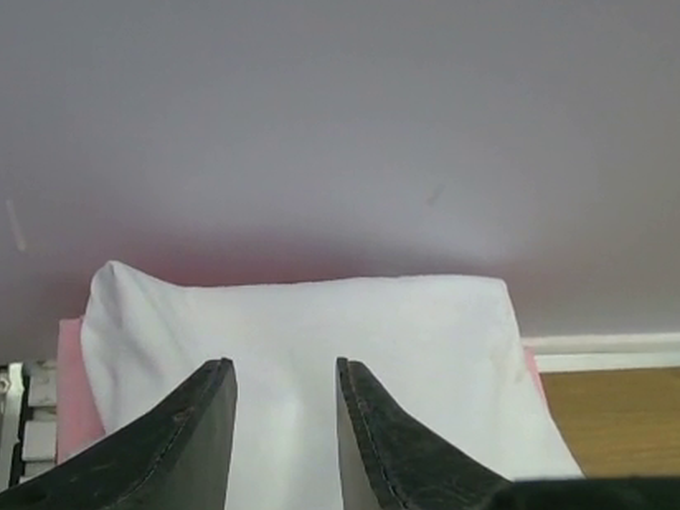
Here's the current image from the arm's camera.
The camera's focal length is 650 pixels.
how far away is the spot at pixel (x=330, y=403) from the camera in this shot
Its depth is about 28.0 centimetres.
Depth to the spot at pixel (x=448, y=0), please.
Depth: 19.2 centimetres.
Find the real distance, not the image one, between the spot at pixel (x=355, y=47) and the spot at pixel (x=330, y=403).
My estimate is 15.0 centimetres.
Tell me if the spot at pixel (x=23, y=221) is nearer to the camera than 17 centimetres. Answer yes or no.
no
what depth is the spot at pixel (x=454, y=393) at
It's 29.8 centimetres away.
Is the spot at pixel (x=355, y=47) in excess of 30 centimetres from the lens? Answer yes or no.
no
